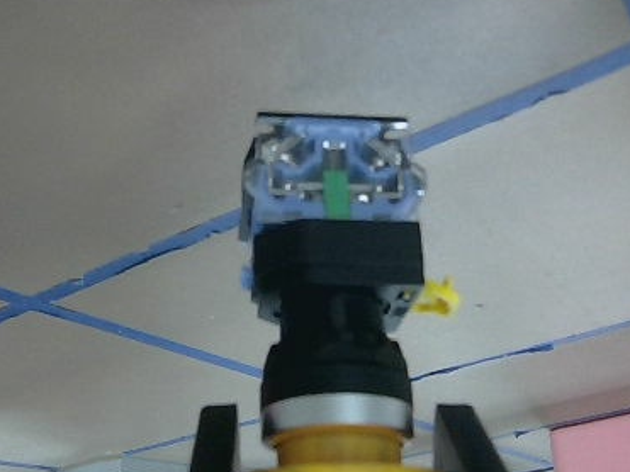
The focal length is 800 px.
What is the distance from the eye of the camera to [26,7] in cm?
16.8

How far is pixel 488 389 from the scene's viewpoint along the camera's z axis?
0.523 meters

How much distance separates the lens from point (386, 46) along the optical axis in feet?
0.639

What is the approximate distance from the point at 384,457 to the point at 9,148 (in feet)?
0.450

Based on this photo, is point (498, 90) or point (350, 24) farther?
point (498, 90)

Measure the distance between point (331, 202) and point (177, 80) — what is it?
2.61 inches

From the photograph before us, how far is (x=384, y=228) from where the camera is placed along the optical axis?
150 millimetres

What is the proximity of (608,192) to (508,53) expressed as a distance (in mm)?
99

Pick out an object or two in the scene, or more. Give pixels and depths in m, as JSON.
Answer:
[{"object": "button", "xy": [337, 280], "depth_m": 0.146}]

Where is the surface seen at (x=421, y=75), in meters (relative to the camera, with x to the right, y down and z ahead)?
(0.028, -0.041, 0.207)

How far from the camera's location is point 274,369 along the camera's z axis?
144 mm

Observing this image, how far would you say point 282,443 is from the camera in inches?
5.50

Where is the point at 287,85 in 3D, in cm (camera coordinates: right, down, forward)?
(-0.7, -3.9, 20.4)

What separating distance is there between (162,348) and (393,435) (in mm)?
251

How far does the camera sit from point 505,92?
0.218 m

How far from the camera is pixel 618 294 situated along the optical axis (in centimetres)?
38.0

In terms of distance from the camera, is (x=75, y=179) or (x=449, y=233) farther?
(x=449, y=233)

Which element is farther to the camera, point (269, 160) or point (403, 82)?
point (403, 82)
